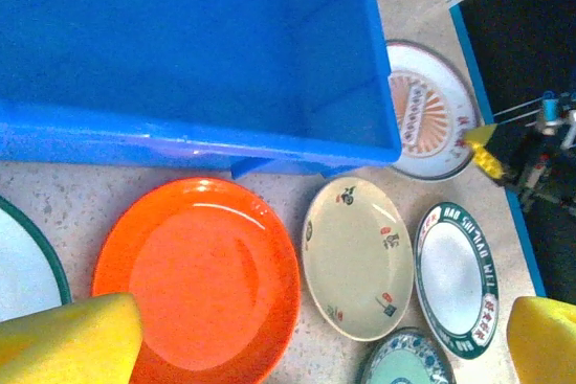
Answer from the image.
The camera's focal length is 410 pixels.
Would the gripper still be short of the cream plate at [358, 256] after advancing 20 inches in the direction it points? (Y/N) N
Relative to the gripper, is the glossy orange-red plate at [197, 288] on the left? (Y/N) Y
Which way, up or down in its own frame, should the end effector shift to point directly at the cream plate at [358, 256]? down
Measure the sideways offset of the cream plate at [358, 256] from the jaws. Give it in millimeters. 35 millimeters right
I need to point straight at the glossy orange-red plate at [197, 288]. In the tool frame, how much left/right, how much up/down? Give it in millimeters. 87 millimeters left, 130 millimeters down
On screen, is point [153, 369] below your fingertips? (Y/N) Y
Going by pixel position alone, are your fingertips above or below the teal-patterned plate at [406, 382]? above
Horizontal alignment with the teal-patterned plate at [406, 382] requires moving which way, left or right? right
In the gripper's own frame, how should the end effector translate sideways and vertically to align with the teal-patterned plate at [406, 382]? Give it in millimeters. 83 millimeters right, 295 millimeters down
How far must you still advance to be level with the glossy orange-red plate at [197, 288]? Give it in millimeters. about 145 millimeters
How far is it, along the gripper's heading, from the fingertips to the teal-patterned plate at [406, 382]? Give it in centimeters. about 19.2 centimeters
